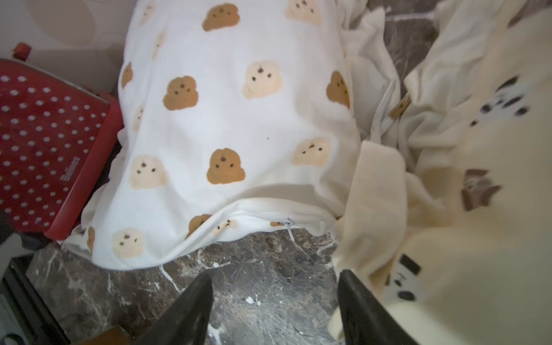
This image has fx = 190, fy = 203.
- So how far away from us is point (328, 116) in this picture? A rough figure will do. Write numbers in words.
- seven inches
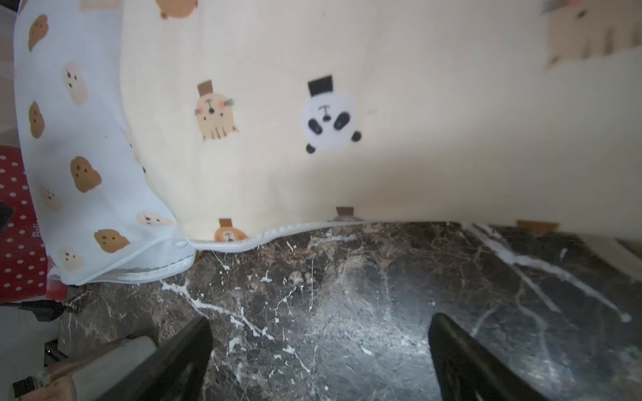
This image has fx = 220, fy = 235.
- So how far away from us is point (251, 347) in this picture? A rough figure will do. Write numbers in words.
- nine inches
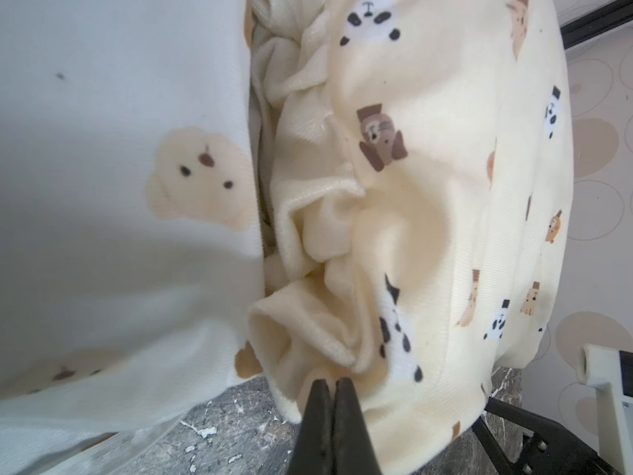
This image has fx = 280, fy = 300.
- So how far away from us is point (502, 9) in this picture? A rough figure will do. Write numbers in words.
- six inches
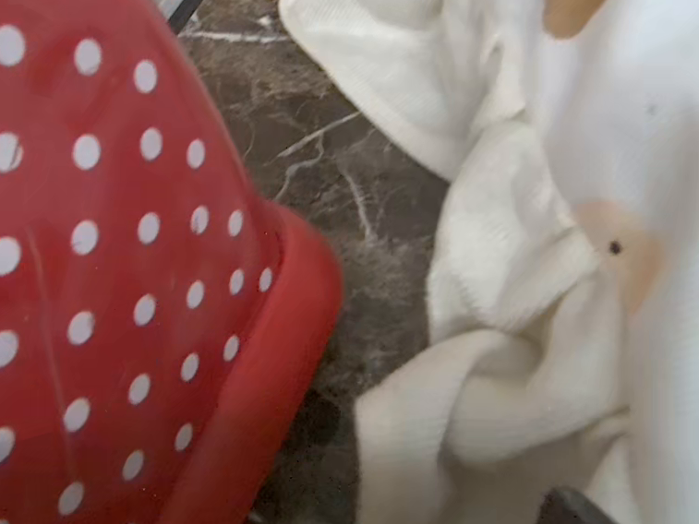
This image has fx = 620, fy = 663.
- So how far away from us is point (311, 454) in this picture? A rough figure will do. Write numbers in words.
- eight inches
